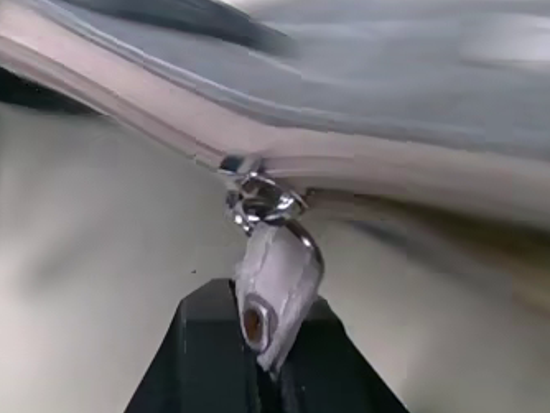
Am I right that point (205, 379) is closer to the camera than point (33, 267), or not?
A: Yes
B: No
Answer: A
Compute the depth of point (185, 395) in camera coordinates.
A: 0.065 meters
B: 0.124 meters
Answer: A
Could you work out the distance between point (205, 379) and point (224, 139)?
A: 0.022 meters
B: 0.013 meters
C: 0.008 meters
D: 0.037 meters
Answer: D
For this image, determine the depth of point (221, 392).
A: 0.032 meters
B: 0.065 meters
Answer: B
